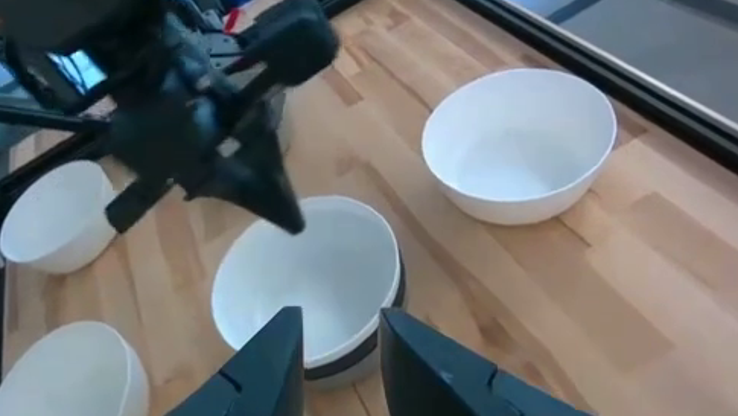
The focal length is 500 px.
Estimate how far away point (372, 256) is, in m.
0.388
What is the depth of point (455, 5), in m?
0.667
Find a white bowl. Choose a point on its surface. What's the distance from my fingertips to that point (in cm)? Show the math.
Where the fingertips would meet: at (354, 327), depth ≈ 10.9 cm
White bowl: at (518, 133), depth ≈ 49.7 cm
Forward = object depth - fingertip depth = 49.7 - 10.9 = 38.8 cm
Right of the fingertips ≈ 20.2 cm
Down from the fingertips ≈ -12.8 cm
Straight-line distance = √(forward² + right² + down²) = √(38.8² + 20.2² + (-12.8)²) = 45.6 cm
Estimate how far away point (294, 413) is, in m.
0.080
